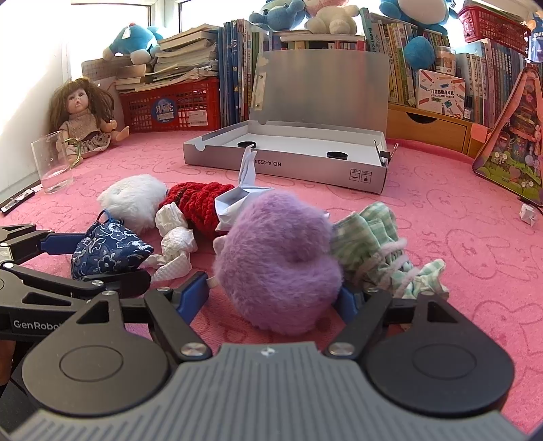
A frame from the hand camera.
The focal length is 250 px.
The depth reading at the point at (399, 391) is 3.8cm.
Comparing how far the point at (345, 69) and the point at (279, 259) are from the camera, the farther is the point at (345, 69).
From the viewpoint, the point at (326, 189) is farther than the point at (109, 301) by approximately 22.6cm.
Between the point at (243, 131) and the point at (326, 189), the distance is 30.7cm.
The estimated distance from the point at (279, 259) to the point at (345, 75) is 51.3cm.
